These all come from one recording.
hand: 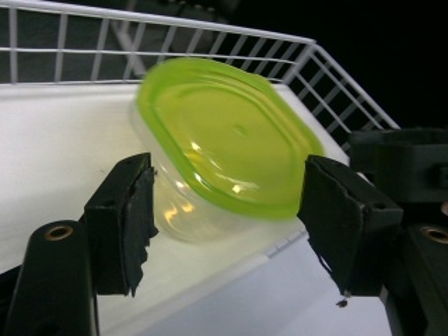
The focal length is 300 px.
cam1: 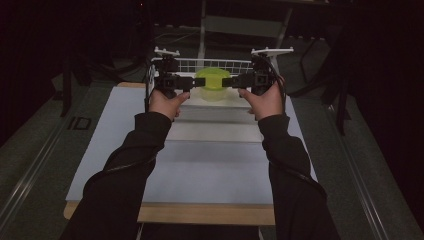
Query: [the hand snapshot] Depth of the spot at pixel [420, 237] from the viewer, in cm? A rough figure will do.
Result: 7 cm.
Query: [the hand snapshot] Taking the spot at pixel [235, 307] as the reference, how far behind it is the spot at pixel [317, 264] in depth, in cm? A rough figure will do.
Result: 11 cm.
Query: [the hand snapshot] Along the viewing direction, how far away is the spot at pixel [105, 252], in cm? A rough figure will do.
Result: 7 cm.
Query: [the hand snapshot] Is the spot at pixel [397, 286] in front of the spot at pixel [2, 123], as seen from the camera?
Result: Yes.
